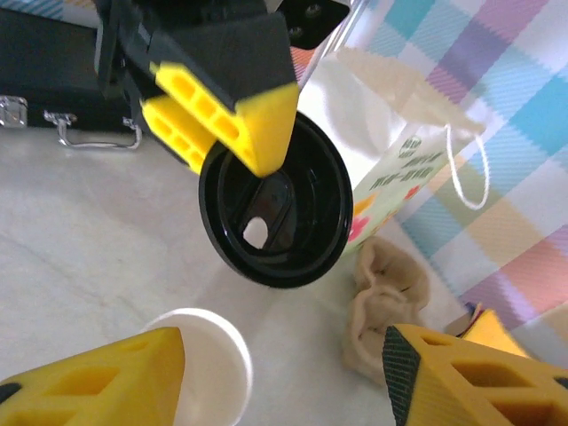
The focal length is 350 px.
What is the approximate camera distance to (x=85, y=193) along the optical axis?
42.0cm

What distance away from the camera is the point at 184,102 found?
143mm

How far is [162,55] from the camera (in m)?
0.128

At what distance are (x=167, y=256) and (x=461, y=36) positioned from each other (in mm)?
620

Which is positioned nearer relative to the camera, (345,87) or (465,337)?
(345,87)

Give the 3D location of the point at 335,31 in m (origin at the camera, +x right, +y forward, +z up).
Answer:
(0.130, 0.807, 0.425)

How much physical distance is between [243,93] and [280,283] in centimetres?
8.4

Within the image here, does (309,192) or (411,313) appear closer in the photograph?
(309,192)

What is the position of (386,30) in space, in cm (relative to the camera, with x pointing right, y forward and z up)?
(22.7, 73.6, 39.1)

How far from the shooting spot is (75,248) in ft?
1.211

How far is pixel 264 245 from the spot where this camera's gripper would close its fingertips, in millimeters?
87

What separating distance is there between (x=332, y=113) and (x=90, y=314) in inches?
11.81

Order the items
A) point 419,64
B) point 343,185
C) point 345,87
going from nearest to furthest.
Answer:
1. point 343,185
2. point 345,87
3. point 419,64

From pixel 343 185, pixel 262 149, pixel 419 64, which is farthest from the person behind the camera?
pixel 419 64

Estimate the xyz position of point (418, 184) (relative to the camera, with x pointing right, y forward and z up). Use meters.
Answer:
(0.178, 0.448, 0.039)

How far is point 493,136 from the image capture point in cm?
58.4

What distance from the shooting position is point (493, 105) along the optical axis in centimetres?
58.3

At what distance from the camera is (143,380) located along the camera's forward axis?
0.224 ft

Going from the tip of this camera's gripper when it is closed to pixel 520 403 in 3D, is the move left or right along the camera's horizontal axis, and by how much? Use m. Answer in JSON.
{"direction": "right", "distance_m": 0.039}

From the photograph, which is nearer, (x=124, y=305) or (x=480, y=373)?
(x=480, y=373)

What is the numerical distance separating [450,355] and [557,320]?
61.4 centimetres

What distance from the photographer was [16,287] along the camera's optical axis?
31.8 cm

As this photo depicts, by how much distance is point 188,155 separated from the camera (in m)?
0.176

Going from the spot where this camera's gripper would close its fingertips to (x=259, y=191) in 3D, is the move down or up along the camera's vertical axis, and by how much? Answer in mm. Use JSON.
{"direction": "up", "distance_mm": 46}

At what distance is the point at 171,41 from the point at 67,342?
29.5cm

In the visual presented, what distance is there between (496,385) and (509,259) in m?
0.611

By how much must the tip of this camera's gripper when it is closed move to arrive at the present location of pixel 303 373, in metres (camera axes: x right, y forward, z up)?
(0.024, 0.295, -0.142)
